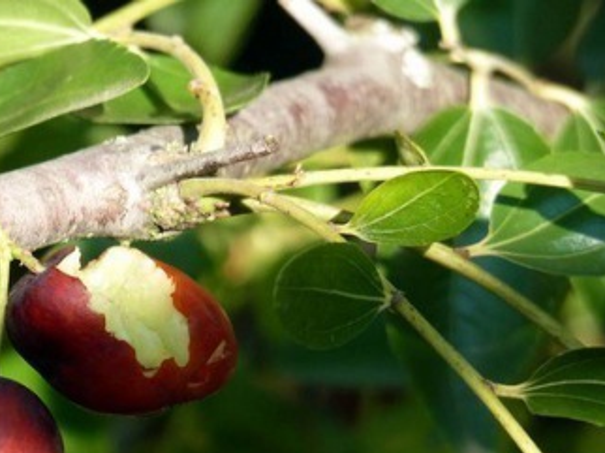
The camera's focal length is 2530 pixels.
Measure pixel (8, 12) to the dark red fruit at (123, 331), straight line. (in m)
0.073 m

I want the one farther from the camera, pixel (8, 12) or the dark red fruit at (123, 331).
pixel (8, 12)

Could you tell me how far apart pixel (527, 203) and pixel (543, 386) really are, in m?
0.035 m

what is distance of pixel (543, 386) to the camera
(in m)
0.337 m

